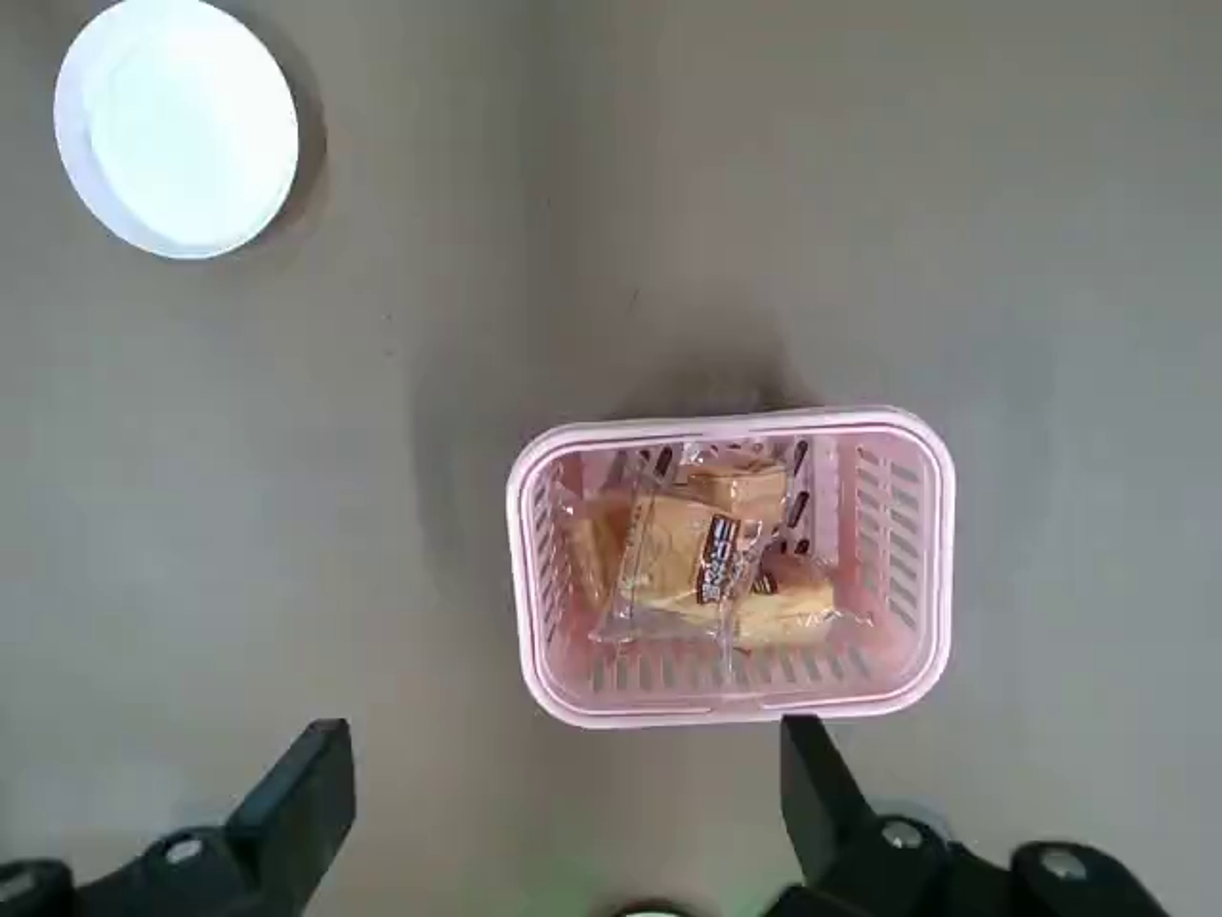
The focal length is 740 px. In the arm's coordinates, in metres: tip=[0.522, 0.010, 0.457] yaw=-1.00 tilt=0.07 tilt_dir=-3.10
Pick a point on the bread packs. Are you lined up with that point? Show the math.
Bread packs: at (709, 556)
Where the gripper would land: (623, 432)
Offset right in the picture ~ 0.058 m
Offset up in the picture ~ -0.062 m
Picture right, in the arm's axes = (cos(yaw), sin(yaw)) = (cos(-1.00), sin(-1.00)) = (0.540, -0.841)
Picture up, in the arm's axes = (-sin(yaw), cos(yaw)) = (0.841, 0.540)
Move = offset right * picture right + offset up * picture up = 0.058 * (0.540, -0.841) + (-0.062) * (0.841, 0.540) = (-0.021, -0.082) m
New position = tip + move = (0.522, 0.010) + (-0.021, -0.082) = (0.501, -0.072) m
Length of the move = sqrt((-0.021)**2 + (-0.082)**2) = 0.085 m
Lined up (within 0.02 m)? 0.085 >= 0.02, so no
